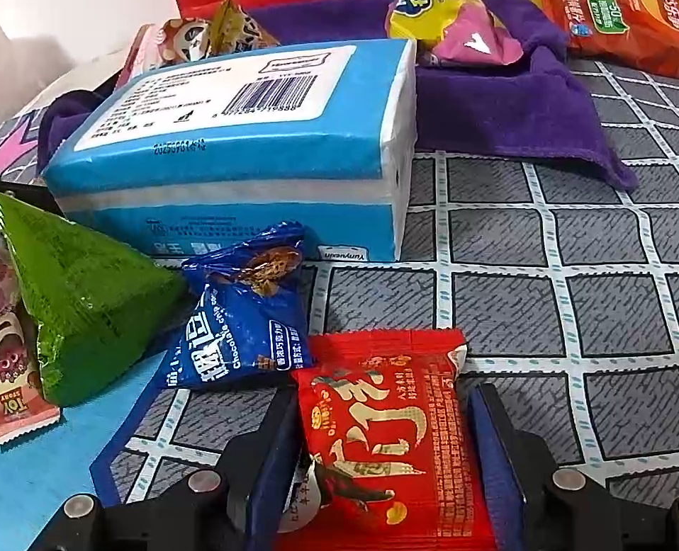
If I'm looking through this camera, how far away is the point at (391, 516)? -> 0.088 meters
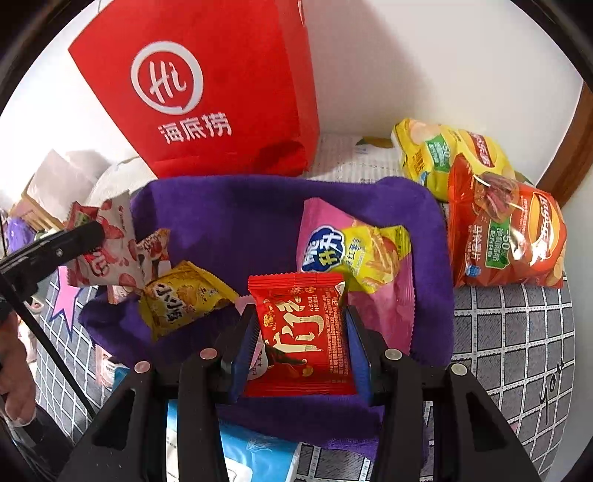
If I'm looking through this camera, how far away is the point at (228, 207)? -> 0.227 meters
